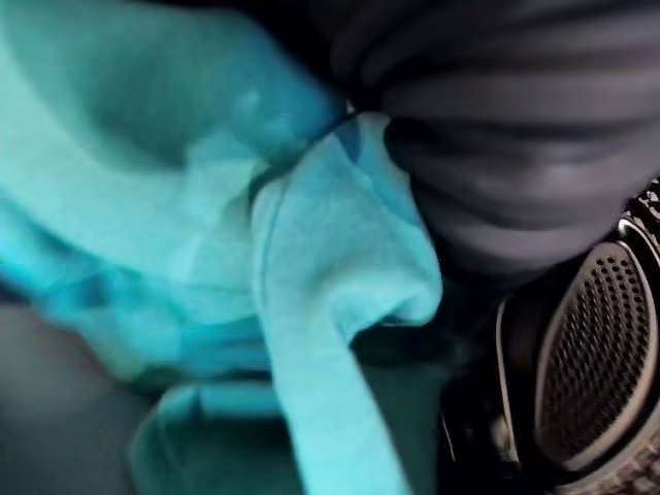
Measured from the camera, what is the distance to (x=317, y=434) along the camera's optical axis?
5.5 centimetres

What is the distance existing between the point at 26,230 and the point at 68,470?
5.6cm

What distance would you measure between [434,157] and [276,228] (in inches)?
1.32

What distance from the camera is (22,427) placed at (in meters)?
0.074

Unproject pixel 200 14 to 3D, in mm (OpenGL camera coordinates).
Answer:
(-29, 54, -69)

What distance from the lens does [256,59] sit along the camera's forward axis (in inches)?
2.81

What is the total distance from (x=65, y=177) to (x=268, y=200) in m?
0.044

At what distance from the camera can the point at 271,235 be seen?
0.063 metres

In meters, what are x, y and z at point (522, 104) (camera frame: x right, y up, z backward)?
(0.028, 0.024, -0.048)

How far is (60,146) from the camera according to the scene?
2.62 inches

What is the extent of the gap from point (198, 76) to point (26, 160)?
0.131 ft

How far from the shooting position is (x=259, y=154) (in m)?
0.073

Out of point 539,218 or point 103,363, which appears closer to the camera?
point 539,218

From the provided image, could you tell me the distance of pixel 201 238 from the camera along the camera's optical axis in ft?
0.233

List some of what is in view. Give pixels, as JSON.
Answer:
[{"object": "teal garment", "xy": [309, 268]}]

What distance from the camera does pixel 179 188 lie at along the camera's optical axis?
0.070 m

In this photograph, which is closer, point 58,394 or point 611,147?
point 611,147
